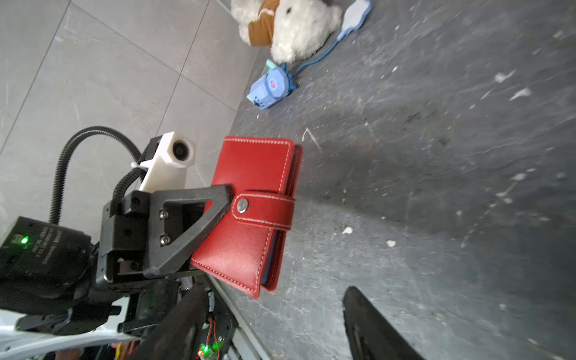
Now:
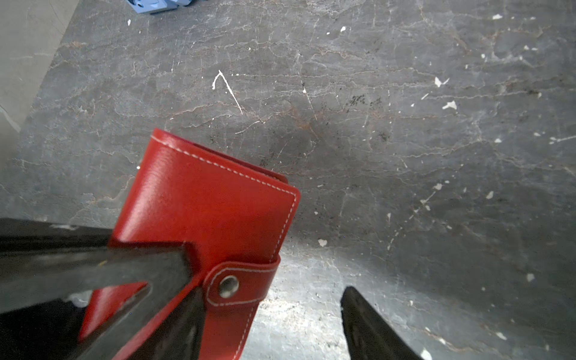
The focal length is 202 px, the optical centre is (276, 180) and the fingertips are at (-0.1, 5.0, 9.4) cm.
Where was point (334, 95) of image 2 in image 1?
[392, 120]
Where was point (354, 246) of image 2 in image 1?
[424, 245]
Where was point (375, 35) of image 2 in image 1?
[424, 62]
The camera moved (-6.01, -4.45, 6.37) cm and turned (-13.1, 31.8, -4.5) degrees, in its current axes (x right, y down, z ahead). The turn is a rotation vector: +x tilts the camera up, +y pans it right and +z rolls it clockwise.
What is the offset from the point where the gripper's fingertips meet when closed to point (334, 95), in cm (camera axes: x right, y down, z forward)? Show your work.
In image 1: (392, 120)
Lens distortion: small
Without the rotation = (392, 120) rotated by (13.1, -31.8, 4.5) degrees = (279, 82)
Parallax in x = 279 - 334 = -55 px
Pixels from centre = 279 - 276 = 3 px
Depth = (focal length * move right - pixels from centre * move ahead) / parallax = (202 * (-6.01) - 3 * 6.37) / (-55) = (-1214.02 - 19.11) / (-55) = -1233.13 / (-55) = 22.4 cm
Right of the camera ≈ 6.6 cm
Down from the camera ≈ -8.8 cm
From the fingertips = (right, down, depth) - fingertips = (6.6, -8.8, 22.4) - (-0.1, 5.0, 9.4) = (6.7, -13.8, 13.0) cm
Between the fingers? no
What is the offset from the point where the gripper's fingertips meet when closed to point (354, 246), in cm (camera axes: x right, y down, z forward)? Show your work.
In image 1: (424, 245)
Lens distortion: small
Without the rotation = (424, 245) rotated by (13.1, -31.8, 4.5) degrees = (286, 194)
Parallax in x = 286 - 354 = -68 px
Pixels from centre = 286 - 276 = 10 px
Depth = (focal length * move right - pixels from centre * move ahead) / parallax = (202 * (-6.01) - 10 * 6.37) / (-68) = (-1214.02 - 63.7) / (-68) = -1277.72 / (-68) = 18.8 cm
Right of the camera ≈ 7.3 cm
Down from the camera ≈ 5.8 cm
From the fingertips = (right, down, depth) - fingertips = (7.3, 5.8, 18.8) - (-0.1, 5.0, 9.4) = (7.4, 0.8, 9.4) cm
Between the fingers? no
